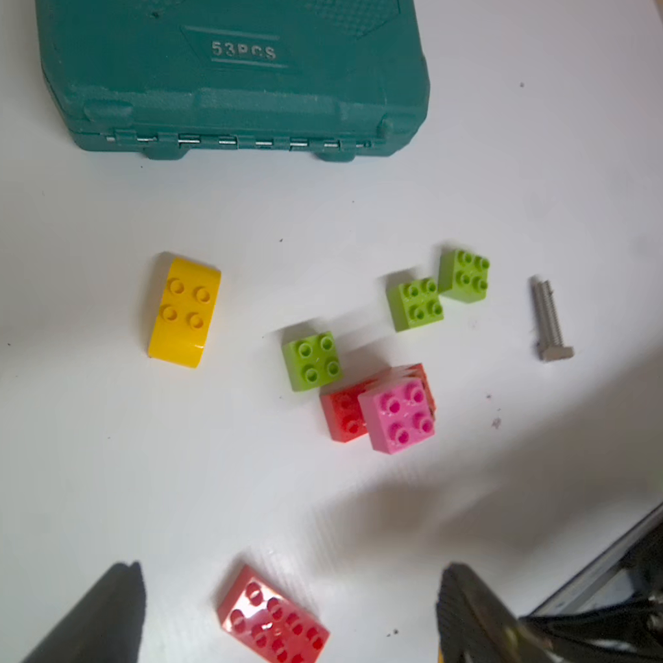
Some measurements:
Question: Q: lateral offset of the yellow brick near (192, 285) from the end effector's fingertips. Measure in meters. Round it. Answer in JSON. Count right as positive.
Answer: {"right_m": -0.06}

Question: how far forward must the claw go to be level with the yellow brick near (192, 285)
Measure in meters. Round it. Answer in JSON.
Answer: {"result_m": 0.19}

